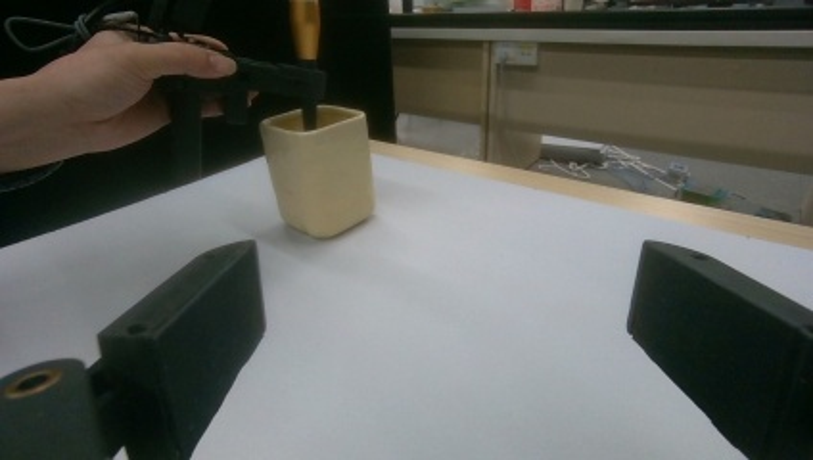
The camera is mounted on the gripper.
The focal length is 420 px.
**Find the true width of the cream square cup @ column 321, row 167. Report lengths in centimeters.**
My estimate is 9.8cm.

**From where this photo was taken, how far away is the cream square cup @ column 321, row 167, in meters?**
About 0.371m.

